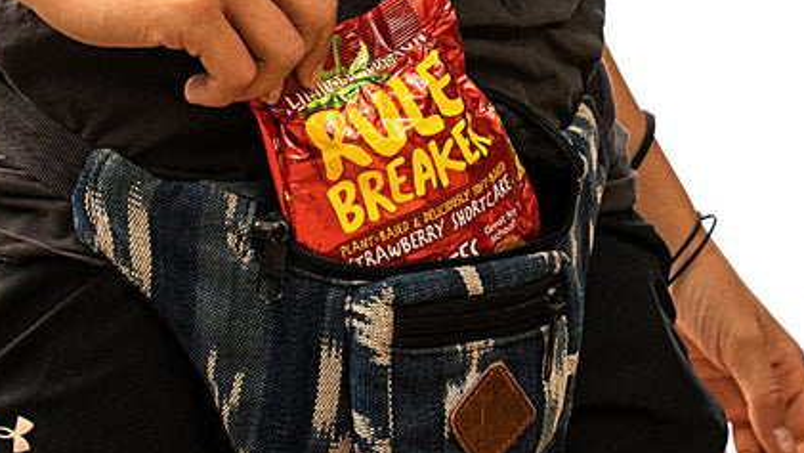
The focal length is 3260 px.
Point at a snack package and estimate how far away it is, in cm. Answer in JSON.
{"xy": [396, 144], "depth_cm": 140.7}
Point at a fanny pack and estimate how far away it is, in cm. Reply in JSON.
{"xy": [342, 333], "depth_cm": 141.7}
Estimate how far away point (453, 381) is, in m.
1.430
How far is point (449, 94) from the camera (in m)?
1.425
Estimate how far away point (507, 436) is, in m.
1.446
